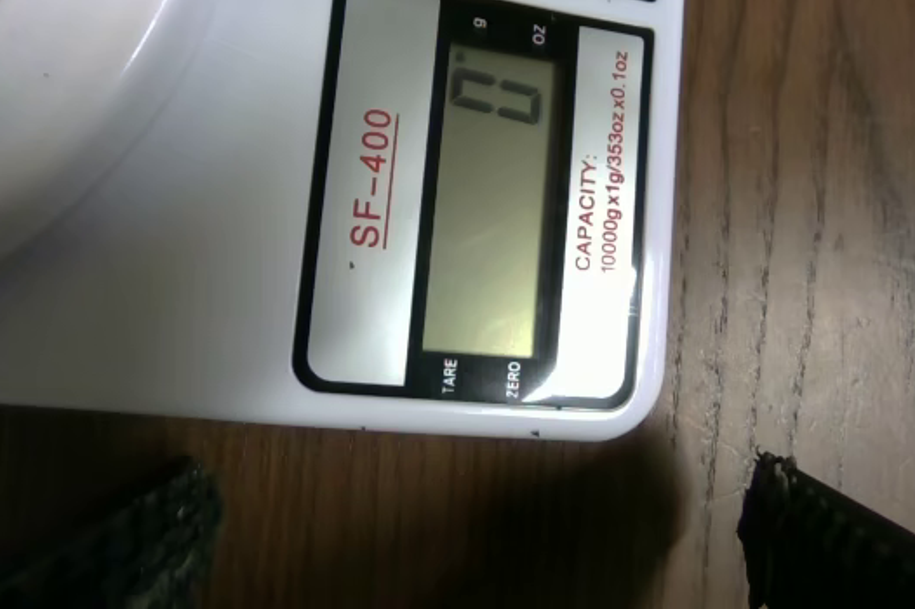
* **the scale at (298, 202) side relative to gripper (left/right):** left
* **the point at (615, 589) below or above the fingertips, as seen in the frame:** below
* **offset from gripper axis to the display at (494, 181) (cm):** right 0.2, then up 4.7
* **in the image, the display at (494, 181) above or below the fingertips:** above
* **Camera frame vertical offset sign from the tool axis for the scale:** up
